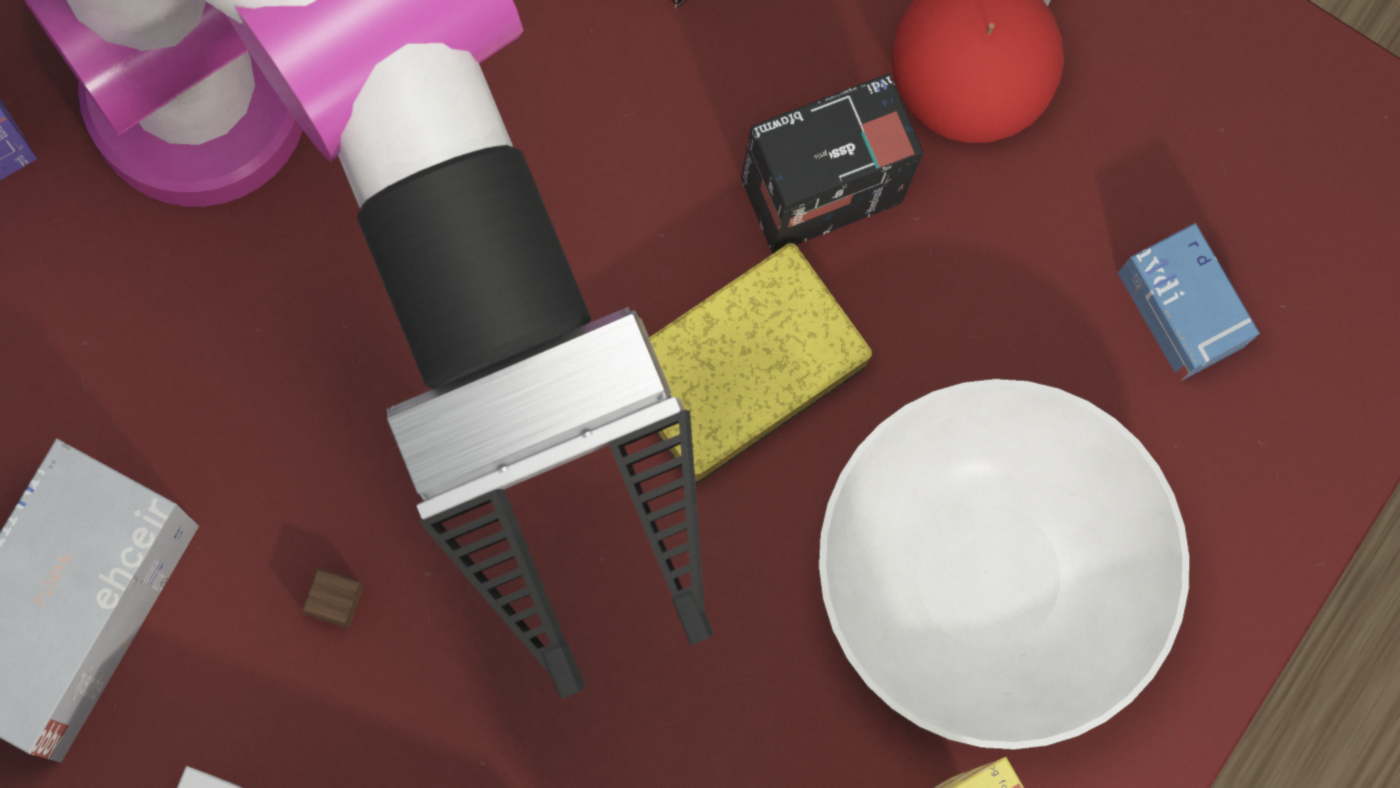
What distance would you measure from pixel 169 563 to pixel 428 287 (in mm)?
336

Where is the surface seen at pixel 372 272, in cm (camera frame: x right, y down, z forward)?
(-15.9, -5.9, 133.8)

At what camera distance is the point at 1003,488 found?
4.344ft

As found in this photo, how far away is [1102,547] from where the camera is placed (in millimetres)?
1314

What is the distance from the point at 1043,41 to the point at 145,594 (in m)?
0.492

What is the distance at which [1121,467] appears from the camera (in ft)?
4.252

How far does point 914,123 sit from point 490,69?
0.210 metres

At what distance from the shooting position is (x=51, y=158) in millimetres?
1343

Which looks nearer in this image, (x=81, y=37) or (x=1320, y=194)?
(x=81, y=37)

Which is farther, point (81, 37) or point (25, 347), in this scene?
point (25, 347)

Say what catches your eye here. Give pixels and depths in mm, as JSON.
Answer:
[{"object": "cube", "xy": [332, 598], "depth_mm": 1287}, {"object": "sponge", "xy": [756, 357], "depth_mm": 1305}]

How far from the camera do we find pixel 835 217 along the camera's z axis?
4.338 ft

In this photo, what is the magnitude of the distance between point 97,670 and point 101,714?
4.1 cm

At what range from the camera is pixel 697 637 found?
3.354ft

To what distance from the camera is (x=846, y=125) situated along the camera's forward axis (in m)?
1.262

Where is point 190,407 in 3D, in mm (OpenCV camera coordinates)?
(-244, 6, 1323)

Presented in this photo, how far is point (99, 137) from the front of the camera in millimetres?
1310
